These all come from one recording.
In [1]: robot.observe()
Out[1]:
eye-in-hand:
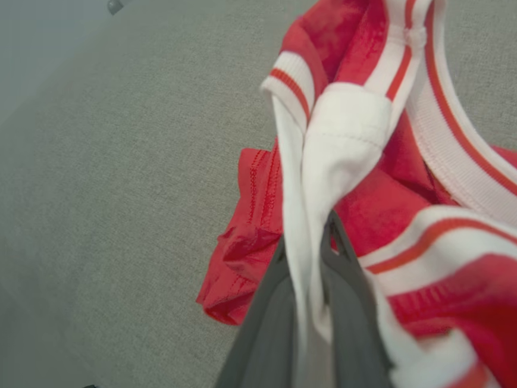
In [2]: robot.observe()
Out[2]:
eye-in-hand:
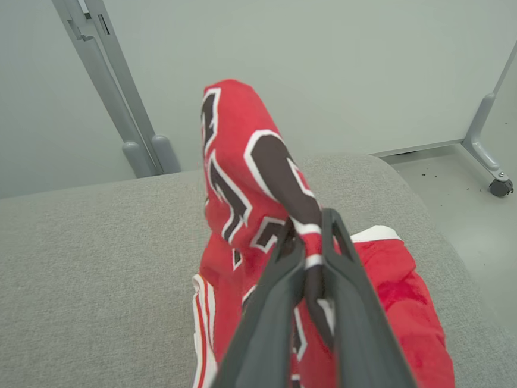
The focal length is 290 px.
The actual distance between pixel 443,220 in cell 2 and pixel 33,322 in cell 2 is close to 90.3 cm.
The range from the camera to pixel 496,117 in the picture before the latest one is 17.2 cm.
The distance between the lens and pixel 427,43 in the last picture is 62.9 cm.
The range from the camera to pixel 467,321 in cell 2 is 26.3 cm.
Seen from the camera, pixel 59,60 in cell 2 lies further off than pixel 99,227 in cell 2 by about 18.7 cm.
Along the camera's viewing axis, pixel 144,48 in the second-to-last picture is 36.9 cm out.
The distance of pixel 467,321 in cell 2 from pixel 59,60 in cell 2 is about 72.7 cm.
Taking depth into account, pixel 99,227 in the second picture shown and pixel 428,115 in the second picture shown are 84.5 cm apart.
